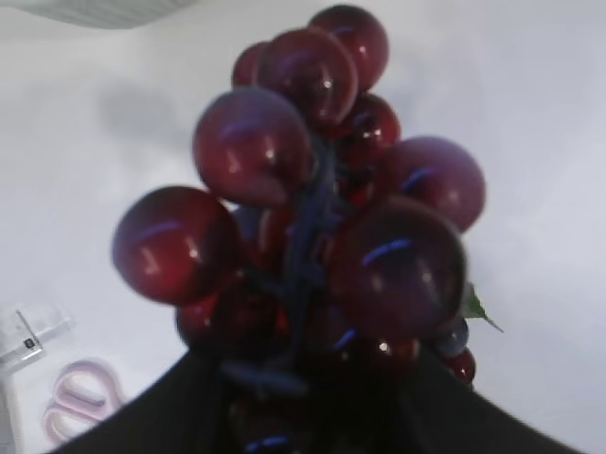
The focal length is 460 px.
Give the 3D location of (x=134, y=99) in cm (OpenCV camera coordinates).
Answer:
(-9.0, -5.8, 24.9)

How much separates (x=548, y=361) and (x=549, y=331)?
0.02 m

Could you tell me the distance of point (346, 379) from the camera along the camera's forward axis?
2.95 inches

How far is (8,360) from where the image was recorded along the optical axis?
0.27 m

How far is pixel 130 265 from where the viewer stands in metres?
0.07

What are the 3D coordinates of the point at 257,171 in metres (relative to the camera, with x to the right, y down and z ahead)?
(-0.008, -0.006, 0.077)

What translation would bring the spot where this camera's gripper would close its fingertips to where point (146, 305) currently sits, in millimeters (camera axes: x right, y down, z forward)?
(-90, 30, 147)

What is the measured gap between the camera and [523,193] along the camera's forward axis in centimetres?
25.0

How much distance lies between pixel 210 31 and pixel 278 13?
0.119 ft

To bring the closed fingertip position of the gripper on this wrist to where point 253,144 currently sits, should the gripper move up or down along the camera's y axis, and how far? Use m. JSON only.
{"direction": "up", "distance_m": 0.036}

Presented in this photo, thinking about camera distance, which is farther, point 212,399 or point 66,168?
point 66,168

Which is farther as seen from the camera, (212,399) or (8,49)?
(8,49)

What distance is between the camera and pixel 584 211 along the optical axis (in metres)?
0.25

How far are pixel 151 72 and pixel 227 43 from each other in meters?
0.04

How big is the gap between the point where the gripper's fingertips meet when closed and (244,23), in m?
0.17

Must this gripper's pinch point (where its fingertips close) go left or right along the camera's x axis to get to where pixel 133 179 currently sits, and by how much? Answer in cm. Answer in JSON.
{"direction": "left", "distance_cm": 9.3}

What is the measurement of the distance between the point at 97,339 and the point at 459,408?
9.92 inches

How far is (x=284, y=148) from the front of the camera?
0.257ft

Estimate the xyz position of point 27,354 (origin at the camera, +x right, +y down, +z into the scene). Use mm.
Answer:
(-162, 85, 273)

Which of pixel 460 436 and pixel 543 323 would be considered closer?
pixel 460 436

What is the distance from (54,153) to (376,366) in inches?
9.42

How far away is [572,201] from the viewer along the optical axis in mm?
250

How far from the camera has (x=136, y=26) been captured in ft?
0.79

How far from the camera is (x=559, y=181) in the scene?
24.8cm

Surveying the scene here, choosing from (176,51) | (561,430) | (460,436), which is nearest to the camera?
(460,436)

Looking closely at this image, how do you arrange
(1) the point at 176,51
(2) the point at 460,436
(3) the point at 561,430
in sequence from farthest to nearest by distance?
(3) the point at 561,430 → (1) the point at 176,51 → (2) the point at 460,436

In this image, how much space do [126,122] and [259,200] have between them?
7.74 inches
